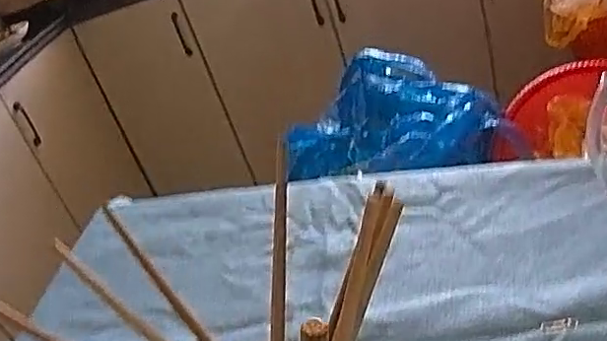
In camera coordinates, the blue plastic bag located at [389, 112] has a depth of 891 mm.
